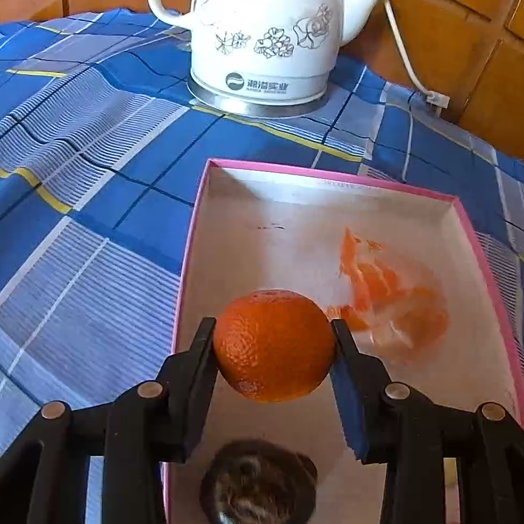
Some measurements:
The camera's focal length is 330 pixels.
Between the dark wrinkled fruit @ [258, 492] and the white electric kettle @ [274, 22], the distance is 30.1 cm.
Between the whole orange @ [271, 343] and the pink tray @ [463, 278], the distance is 17.4 cm.
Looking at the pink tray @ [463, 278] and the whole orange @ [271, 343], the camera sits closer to the whole orange.
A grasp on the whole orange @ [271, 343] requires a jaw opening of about 3.9 cm.
